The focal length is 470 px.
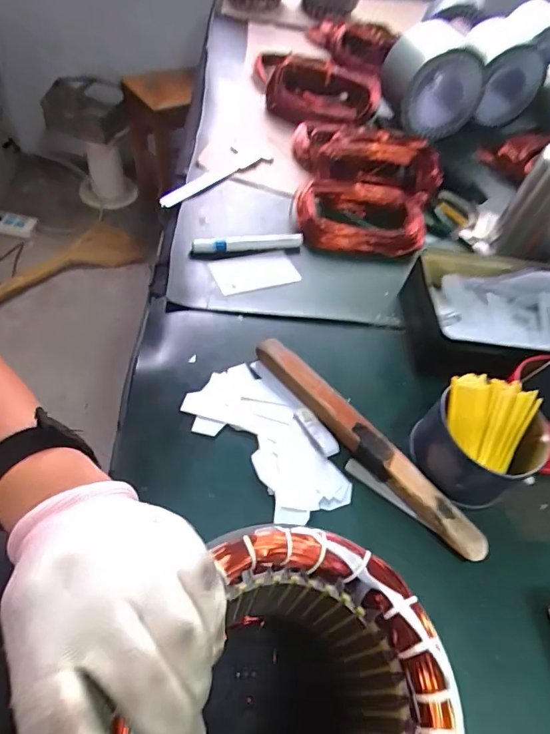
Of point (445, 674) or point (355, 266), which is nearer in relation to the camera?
point (445, 674)

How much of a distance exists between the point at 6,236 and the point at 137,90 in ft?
2.25

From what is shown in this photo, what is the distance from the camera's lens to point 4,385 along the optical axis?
1.053ft

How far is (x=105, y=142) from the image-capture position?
165.9 cm

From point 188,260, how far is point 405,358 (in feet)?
0.97

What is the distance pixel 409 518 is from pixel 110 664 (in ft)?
1.04

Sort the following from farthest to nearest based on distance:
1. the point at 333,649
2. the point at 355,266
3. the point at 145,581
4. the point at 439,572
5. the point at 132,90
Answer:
the point at 132,90 > the point at 355,266 > the point at 439,572 > the point at 333,649 > the point at 145,581

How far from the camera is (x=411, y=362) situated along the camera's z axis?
0.56 m

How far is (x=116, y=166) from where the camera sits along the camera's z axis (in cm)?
177.3

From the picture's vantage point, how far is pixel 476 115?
88.8cm

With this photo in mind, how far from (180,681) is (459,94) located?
3.224 feet

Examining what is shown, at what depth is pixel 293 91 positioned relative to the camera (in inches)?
33.62

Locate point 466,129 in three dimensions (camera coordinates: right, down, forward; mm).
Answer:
(370, -459, 907)

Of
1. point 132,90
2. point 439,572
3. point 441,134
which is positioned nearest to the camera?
point 439,572

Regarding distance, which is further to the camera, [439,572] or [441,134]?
[441,134]

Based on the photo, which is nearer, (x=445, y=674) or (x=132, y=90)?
(x=445, y=674)

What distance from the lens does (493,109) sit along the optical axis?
902 mm

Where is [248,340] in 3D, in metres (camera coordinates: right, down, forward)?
(-0.029, -0.030, 0.519)

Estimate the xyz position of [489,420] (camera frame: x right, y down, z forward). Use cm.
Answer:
(19.4, 4.8, 42.5)

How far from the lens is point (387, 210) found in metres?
0.70

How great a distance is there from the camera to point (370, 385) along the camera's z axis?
1.744 ft

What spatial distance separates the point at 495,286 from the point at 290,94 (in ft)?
1.76

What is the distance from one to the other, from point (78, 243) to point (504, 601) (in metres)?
1.83
